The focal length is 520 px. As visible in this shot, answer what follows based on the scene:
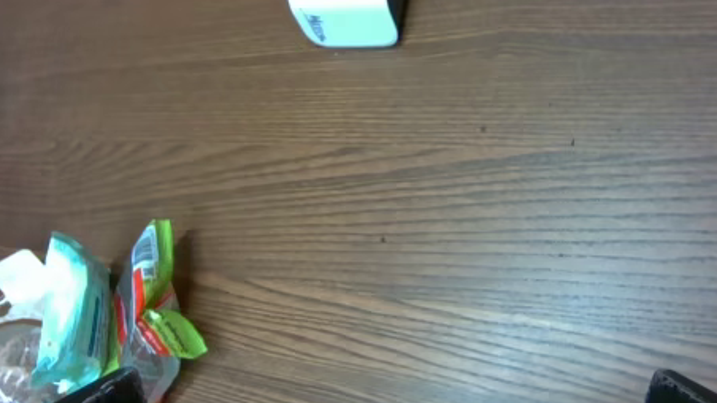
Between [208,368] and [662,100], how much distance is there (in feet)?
1.335

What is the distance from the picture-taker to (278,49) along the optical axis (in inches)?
19.85

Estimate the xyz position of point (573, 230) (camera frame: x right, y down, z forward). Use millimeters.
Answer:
(150, 20, 348)

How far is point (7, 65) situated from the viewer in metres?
0.679

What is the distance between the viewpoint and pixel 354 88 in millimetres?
456

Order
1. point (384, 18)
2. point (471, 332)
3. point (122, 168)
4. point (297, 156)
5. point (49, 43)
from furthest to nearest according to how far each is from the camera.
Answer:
point (49, 43) > point (122, 168) > point (297, 156) > point (384, 18) > point (471, 332)

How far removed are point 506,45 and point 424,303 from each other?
216mm

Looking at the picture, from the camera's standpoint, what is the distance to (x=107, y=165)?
1.812 feet

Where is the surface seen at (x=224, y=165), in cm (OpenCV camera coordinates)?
(-12.4, -3.3, 48.9)

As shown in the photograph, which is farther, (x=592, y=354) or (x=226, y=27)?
(x=226, y=27)

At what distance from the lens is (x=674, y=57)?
13.91 inches

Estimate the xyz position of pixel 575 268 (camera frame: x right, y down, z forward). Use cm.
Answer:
(14.8, 4.6, 34.1)

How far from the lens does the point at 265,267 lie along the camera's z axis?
0.439 metres

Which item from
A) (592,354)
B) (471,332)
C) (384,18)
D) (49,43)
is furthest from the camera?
(49,43)

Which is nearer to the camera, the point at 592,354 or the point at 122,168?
the point at 592,354

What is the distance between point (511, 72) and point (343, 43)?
0.153m

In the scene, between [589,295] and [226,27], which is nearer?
[589,295]

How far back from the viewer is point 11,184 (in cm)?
60.6

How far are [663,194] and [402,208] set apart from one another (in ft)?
0.609

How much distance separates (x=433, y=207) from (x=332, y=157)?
0.338ft

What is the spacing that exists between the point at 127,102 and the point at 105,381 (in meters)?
0.540

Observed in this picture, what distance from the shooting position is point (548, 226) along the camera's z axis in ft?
1.167

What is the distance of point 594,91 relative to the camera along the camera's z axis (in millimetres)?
370
